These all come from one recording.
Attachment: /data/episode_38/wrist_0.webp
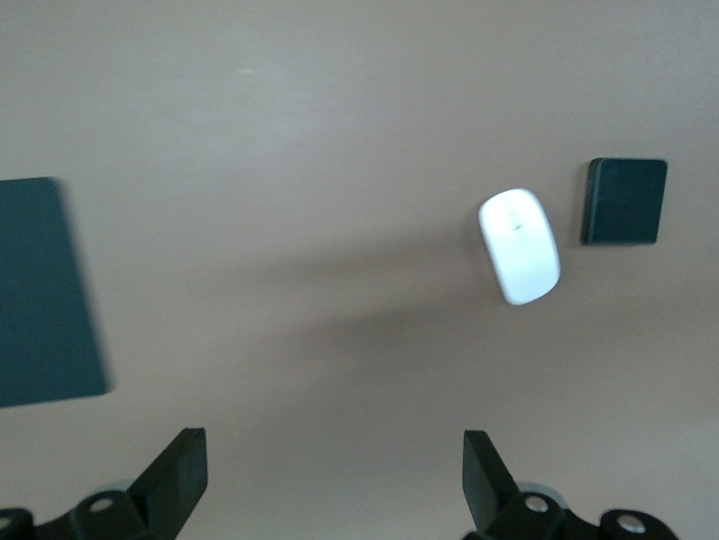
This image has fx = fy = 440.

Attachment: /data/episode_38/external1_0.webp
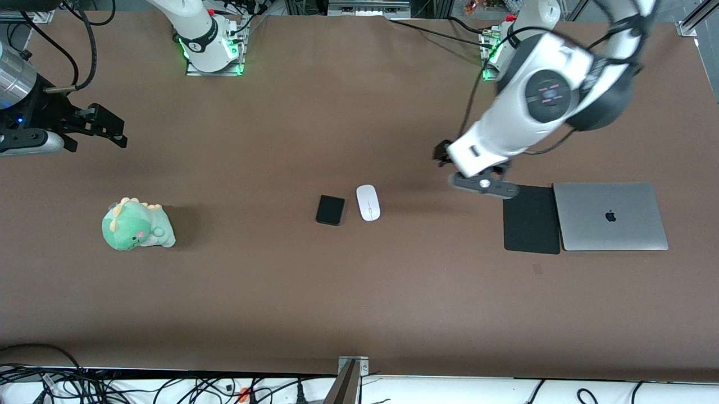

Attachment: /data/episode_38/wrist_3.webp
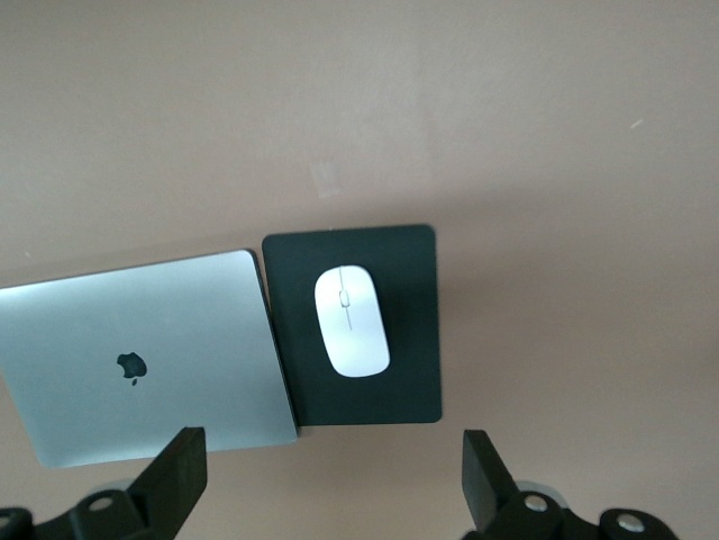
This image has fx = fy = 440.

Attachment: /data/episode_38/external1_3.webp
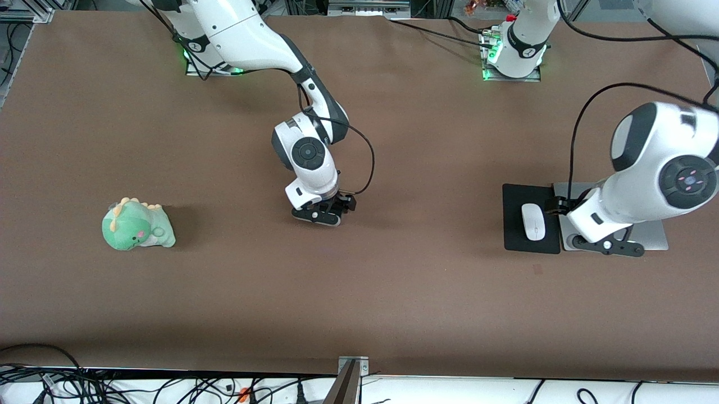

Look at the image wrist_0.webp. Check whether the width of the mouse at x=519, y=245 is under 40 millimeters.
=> nope
